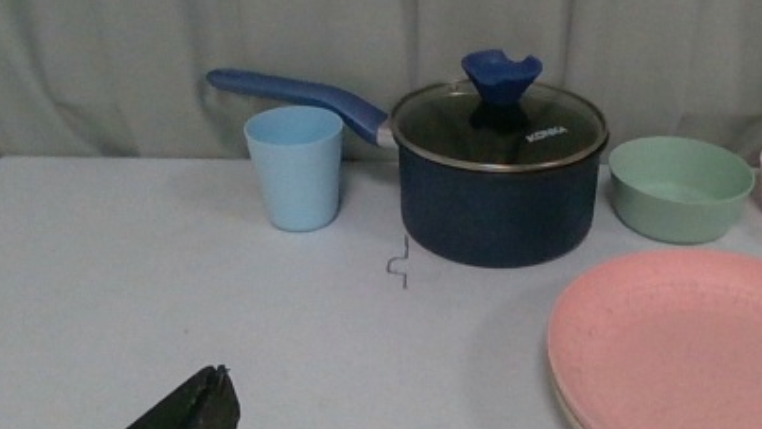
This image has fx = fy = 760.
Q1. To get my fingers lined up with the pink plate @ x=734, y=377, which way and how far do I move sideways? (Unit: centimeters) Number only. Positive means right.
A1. 16.1

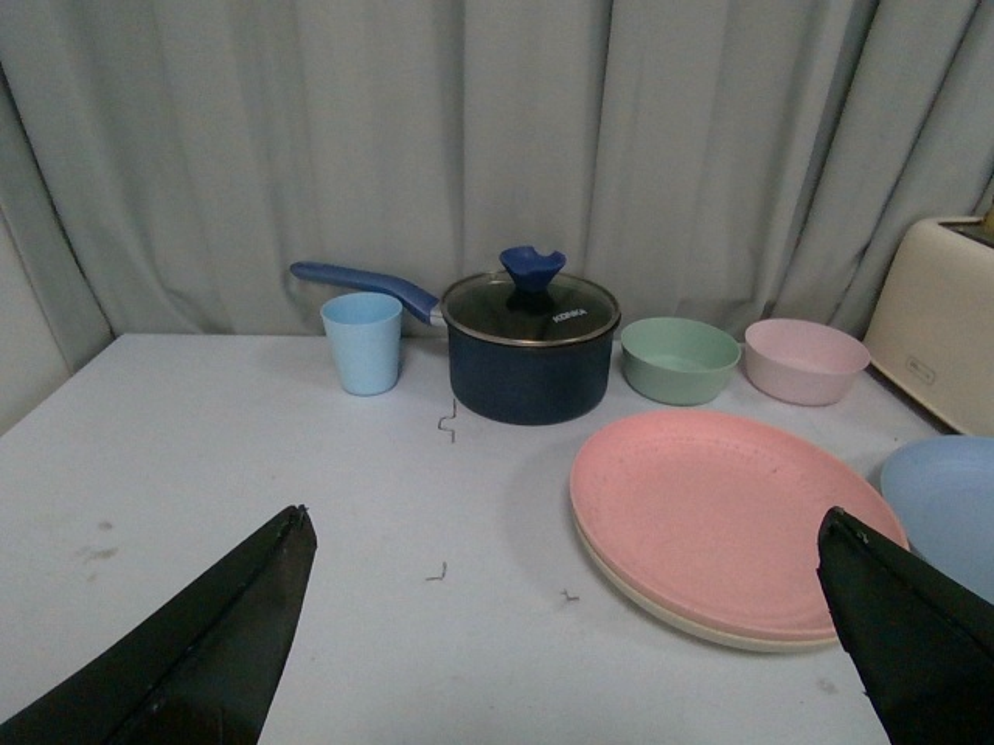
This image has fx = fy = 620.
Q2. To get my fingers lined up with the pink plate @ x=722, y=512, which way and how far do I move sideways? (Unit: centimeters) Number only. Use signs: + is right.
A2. 16.2

